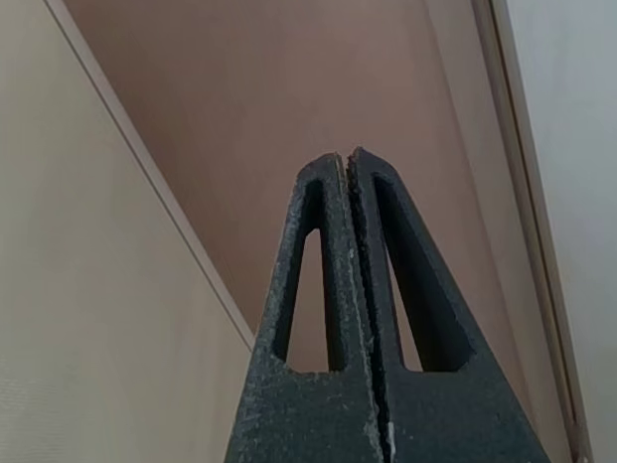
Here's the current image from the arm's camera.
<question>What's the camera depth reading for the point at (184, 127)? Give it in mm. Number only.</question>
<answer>579</answer>
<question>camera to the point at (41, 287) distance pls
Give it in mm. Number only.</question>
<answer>315</answer>
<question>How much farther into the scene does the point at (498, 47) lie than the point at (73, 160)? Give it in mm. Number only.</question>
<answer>126</answer>
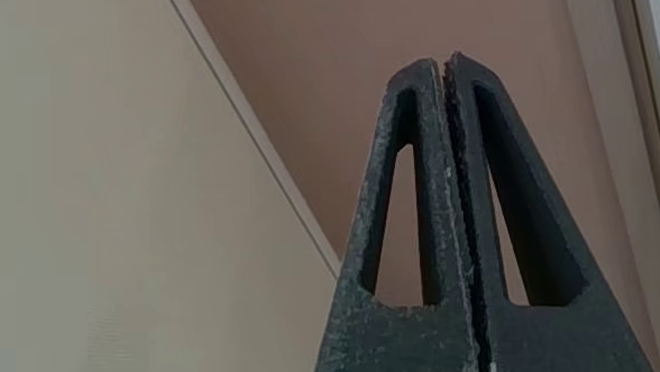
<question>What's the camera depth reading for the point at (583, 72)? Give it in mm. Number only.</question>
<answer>568</answer>
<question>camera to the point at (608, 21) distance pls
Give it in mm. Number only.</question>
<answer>529</answer>
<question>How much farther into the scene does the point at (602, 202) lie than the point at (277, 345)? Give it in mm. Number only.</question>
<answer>188</answer>
